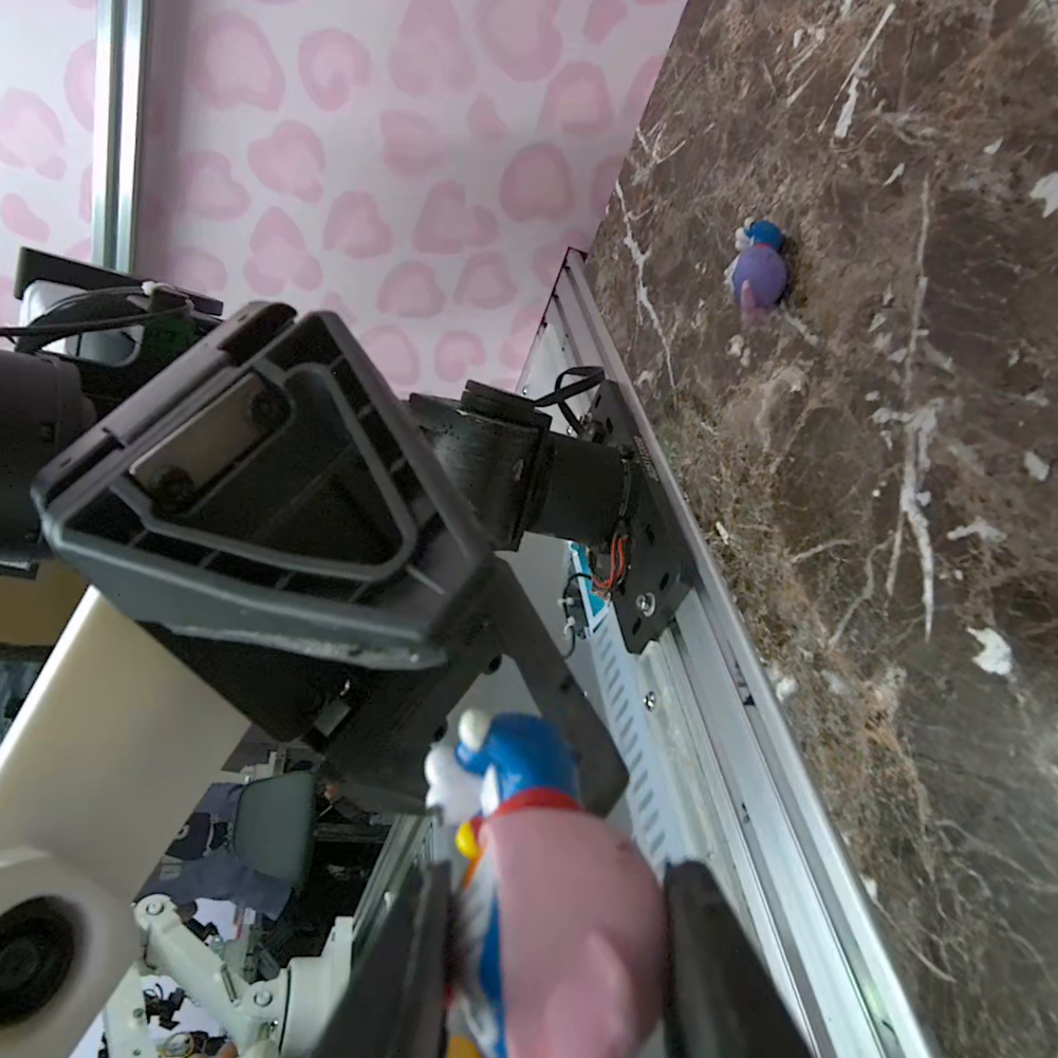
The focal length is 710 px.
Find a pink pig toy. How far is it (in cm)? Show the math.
Location: (557, 965)
Opposite edges: (454, 930), (664, 906)
Span in pixels = √((664 - 454)² + (930 - 906)²) = 211 px
Real span ≈ 2.5 cm
Depth = focal length · real span / span in pixels = 710 · 2.5 / 211 = 8.4 cm
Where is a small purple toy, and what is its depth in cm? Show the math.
Location: (755, 274)
Opposite edges: (751, 221), (760, 312)
Span in pixels = √((760 - 751)² + (312 - 221)²) = 91 px
Real span ≈ 4.7 cm
Depth = focal length · real span / span in pixels = 710 · 4.7 / 91 = 36.7 cm
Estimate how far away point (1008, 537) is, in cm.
22.7
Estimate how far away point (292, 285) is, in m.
0.69
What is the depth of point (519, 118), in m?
0.63
